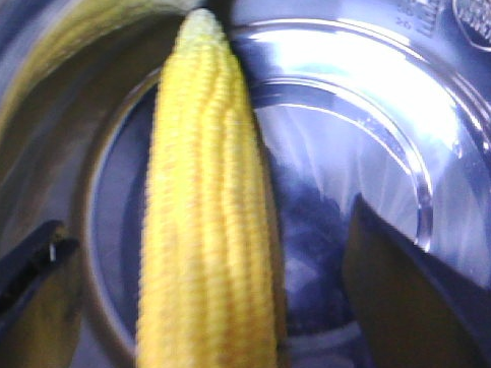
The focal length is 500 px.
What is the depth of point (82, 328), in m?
0.220
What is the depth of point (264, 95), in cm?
26.8
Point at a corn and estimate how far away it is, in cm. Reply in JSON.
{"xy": [208, 231], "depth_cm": 18.6}
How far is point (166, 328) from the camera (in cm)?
16.7
